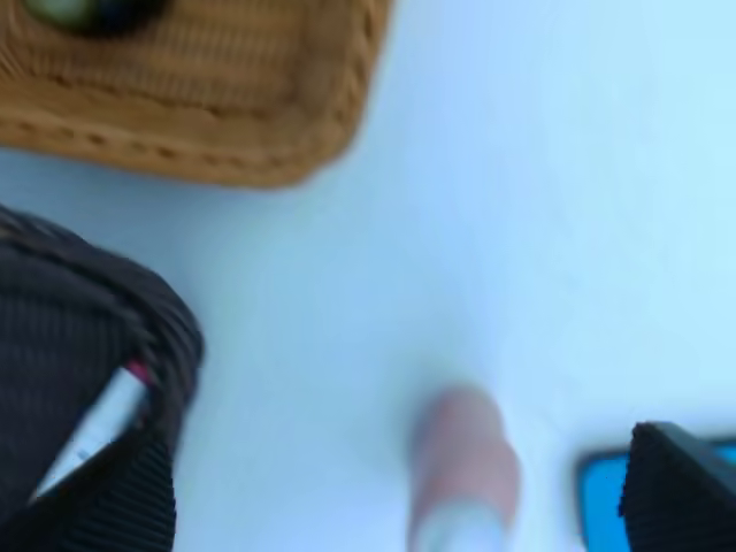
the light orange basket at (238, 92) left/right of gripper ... Left
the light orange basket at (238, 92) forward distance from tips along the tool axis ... 7.9 in
